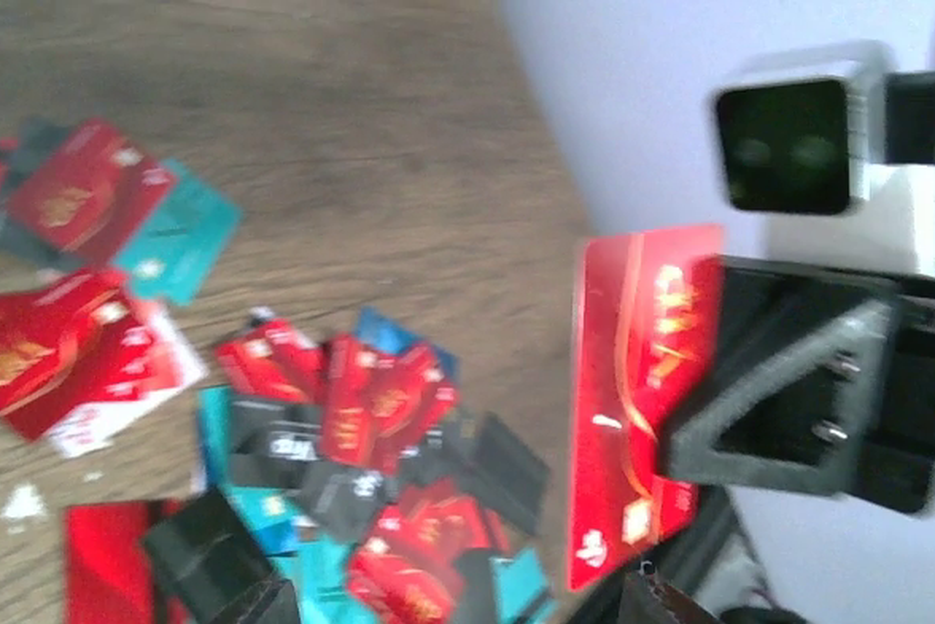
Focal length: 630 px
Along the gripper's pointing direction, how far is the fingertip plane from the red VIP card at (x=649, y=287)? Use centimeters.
6.7 cm
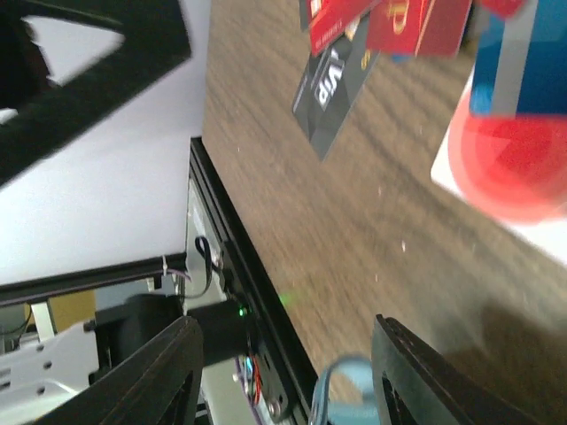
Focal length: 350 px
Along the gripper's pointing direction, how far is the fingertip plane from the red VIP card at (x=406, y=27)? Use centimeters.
9.3 cm
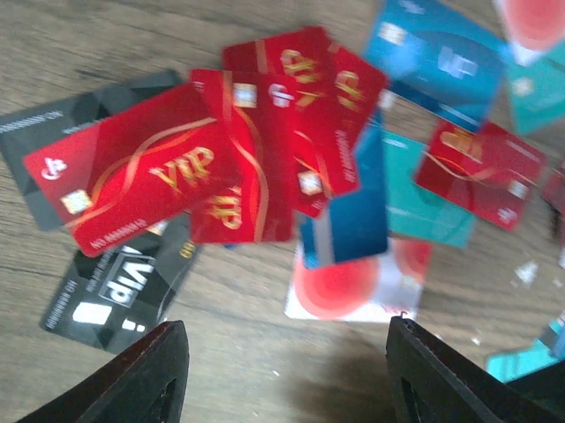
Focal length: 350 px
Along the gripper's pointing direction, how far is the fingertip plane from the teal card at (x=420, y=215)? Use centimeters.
11.8 cm
